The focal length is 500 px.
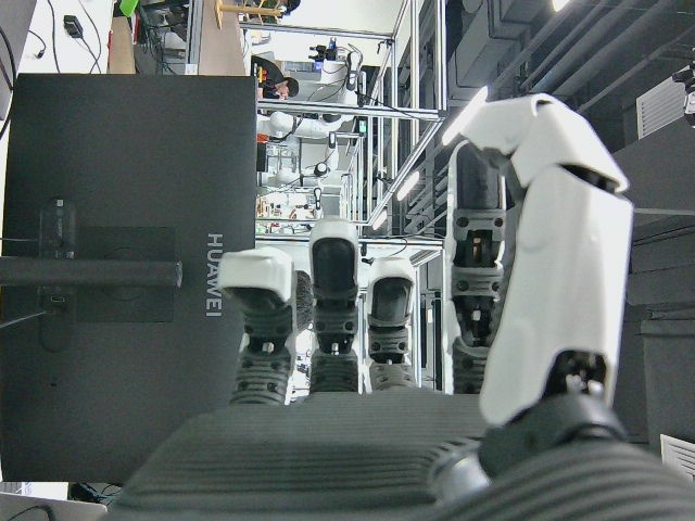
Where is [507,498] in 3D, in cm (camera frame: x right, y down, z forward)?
(2.2, 3.3, 7.0)

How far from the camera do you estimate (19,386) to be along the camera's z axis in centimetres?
61.5

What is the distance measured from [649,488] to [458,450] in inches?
1.25

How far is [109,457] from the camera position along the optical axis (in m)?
0.616

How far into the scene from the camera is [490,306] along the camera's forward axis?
16.9 cm

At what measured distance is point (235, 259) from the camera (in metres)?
0.163

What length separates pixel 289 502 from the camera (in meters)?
0.082

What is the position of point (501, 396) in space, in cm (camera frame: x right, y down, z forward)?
(3.0, 2.6, 9.8)

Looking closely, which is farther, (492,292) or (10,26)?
(10,26)

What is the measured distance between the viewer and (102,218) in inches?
24.99

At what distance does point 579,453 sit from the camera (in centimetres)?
7.5

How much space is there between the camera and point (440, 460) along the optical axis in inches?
3.45

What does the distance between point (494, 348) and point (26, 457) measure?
0.695m

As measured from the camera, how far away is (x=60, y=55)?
97.1cm

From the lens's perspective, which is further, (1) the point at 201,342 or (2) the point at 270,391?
(1) the point at 201,342

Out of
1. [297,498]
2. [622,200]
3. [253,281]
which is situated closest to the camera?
[297,498]

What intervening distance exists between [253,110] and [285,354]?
54.5cm

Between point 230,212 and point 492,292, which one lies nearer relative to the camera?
point 492,292

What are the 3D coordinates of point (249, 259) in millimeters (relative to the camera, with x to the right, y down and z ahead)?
(-32, -1, 162)

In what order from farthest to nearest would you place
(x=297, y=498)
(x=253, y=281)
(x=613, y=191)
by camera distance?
(x=253, y=281)
(x=613, y=191)
(x=297, y=498)

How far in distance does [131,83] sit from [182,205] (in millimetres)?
178

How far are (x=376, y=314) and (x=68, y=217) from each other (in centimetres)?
55.8

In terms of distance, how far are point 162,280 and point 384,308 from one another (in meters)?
0.423
